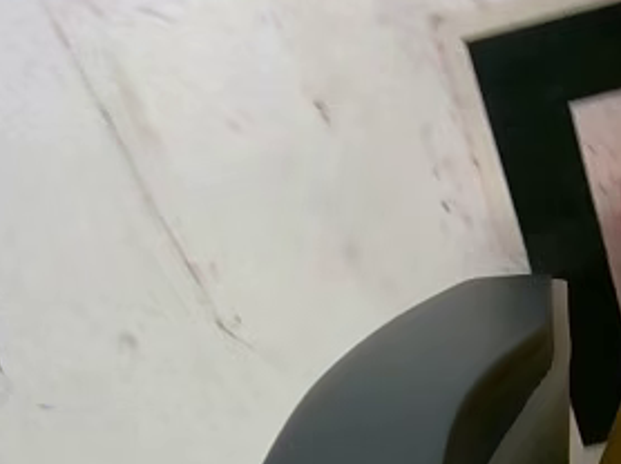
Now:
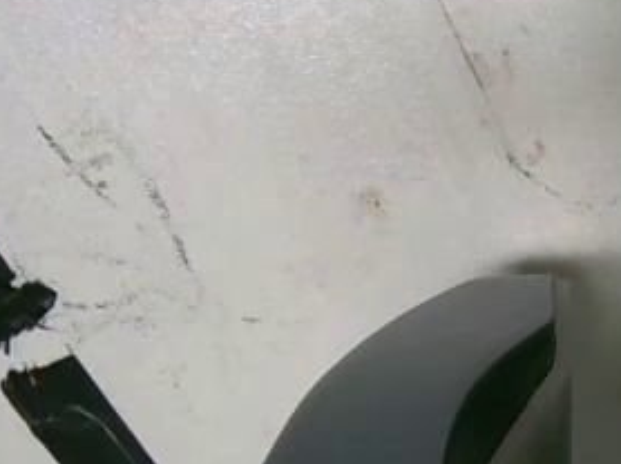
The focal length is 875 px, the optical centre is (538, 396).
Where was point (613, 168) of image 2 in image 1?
[286, 335]
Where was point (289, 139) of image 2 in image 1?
[72, 300]
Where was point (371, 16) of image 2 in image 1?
[126, 236]
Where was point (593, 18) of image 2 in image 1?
[267, 252]
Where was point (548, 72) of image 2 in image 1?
[241, 278]
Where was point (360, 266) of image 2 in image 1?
[123, 379]
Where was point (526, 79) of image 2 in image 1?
[227, 281]
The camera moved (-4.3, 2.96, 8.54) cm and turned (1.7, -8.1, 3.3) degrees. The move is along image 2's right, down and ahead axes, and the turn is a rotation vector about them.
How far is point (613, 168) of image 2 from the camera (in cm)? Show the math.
Same point in image 1: (286, 335)
Lens distortion: small
With the camera's turn undone = (286, 335) rotated by (-1.7, 8.1, -3.3) degrees = (414, 373)
Parallax in y = 373 - 168 = 205 px
Pixels from centre = 373 - 396 = -23 px
Depth = (focal length × move down - pixels from centre × move ahead) / parallax = (875 × 2.96 - (-23) × 8.54) / 205 = (2590 - (-196.42)) / 205 = 2786.42 / 205 = 13.6 cm
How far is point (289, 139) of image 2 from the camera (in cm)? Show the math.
Same point in image 1: (72, 300)
Lens distortion: small
With the camera's turn undone = (72, 300) rotated by (-1.7, 8.1, -3.3) degrees = (218, 353)
Parallax in y = 353 - 139 = 214 px
Pixels from centre = 353 - 396 = -43 px
Depth = (focal length × move down - pixels from centre × move ahead) / parallax = (875 × 2.96 - (-43) × 8.54) / 214 = (2590 - (-367.22)) / 214 = 2957.22 / 214 = 13.8 cm
